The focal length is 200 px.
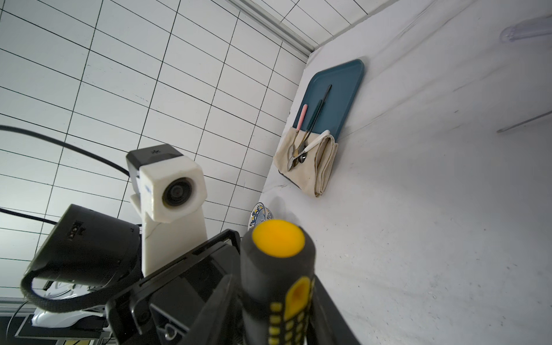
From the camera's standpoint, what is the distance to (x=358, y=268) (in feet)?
1.071

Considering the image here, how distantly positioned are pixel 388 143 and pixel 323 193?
16.8 cm

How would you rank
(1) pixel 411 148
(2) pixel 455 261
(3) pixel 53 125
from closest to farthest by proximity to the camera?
(2) pixel 455 261, (1) pixel 411 148, (3) pixel 53 125

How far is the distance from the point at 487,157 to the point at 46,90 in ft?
3.065

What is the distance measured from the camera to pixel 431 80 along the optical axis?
12.39 inches

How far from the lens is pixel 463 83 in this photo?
0.275m

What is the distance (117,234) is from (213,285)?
0.098m

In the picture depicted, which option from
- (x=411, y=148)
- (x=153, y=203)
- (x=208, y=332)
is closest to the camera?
(x=208, y=332)

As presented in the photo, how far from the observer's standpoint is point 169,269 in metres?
0.128

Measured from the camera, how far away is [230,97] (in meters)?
0.699

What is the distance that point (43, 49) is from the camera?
0.497 meters

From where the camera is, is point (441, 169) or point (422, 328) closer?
point (422, 328)

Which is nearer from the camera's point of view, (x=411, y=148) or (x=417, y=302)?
(x=417, y=302)

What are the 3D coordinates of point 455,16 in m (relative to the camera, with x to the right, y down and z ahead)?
(0.276, -0.223, 0.310)

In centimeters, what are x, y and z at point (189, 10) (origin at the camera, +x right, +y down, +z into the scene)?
(-27.1, -47.0, 60.2)

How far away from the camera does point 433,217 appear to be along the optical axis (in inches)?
10.20

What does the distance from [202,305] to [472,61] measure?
0.406 meters

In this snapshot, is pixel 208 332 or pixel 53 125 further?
pixel 53 125

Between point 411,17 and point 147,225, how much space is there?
52.9 cm

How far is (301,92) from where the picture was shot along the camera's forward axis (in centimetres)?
73.4

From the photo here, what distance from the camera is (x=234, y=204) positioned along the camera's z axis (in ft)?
2.572

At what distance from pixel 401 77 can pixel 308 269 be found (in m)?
0.417

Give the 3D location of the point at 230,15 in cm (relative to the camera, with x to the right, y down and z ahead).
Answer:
(-15.3, -48.8, 65.0)
